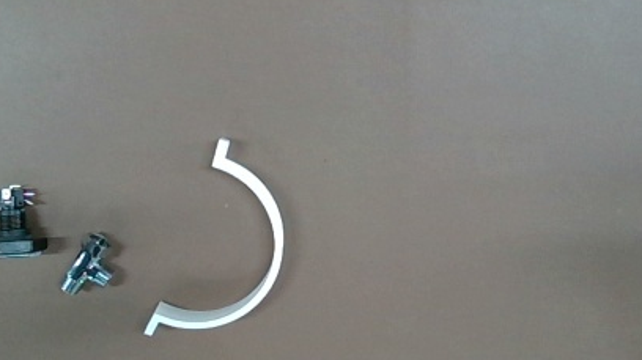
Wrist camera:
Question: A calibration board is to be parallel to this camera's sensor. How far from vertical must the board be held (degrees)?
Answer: 81°

